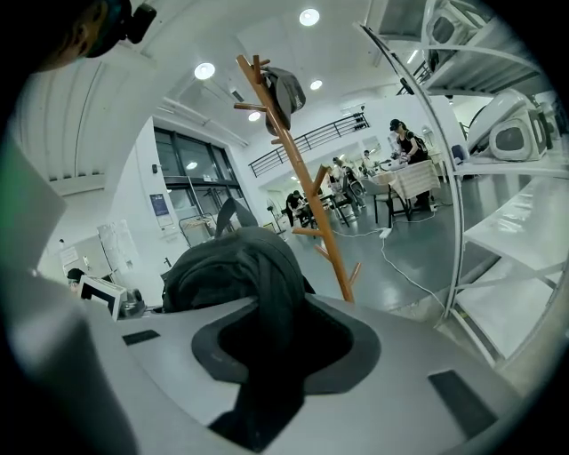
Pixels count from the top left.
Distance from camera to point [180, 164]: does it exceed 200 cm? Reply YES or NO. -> YES
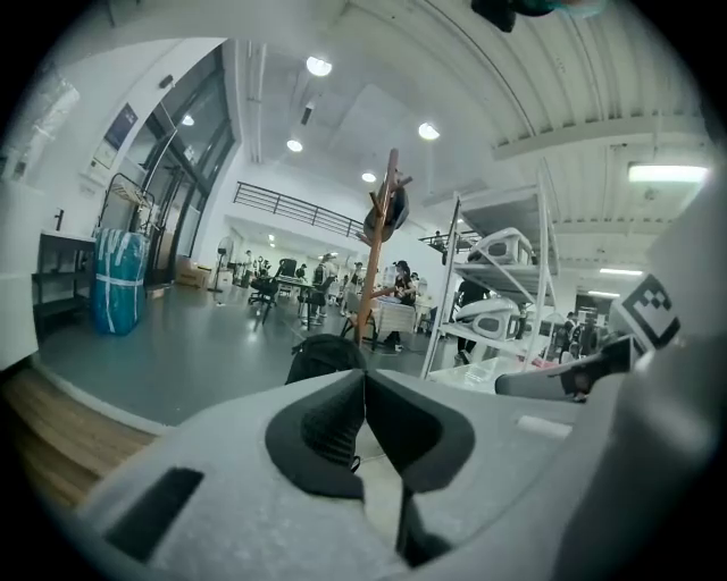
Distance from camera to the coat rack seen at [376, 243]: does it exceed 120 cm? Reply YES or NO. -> NO
